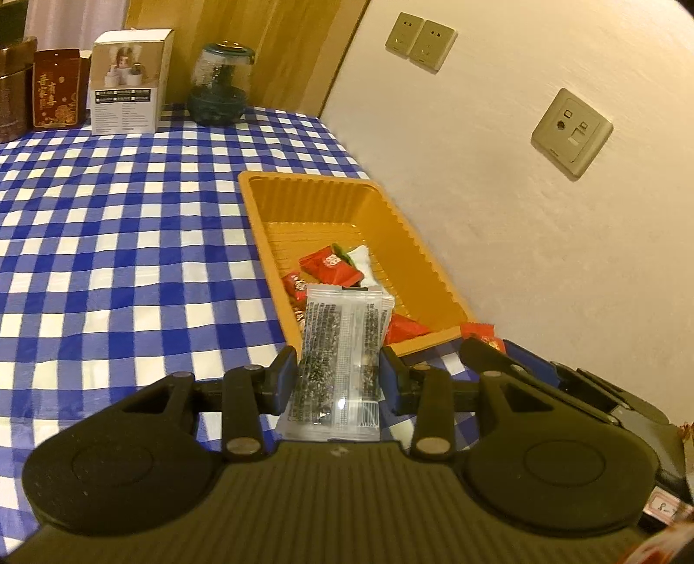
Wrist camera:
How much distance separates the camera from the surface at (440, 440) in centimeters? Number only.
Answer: 6.1
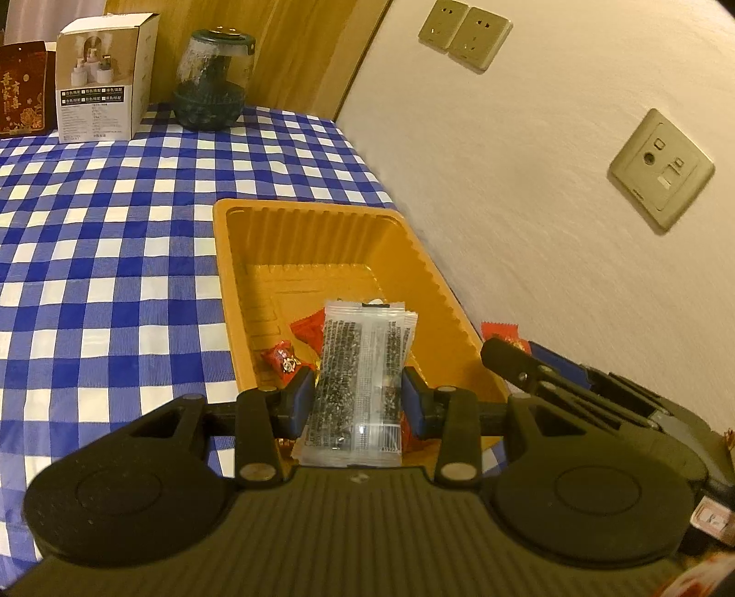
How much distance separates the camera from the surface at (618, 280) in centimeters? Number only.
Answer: 25.8
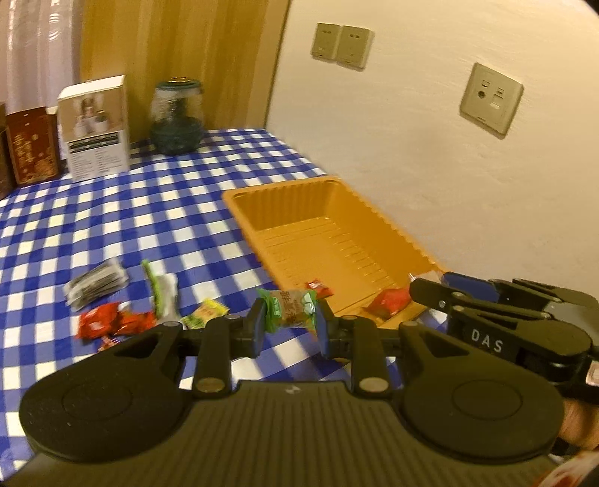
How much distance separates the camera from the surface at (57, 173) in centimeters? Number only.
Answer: 43.7
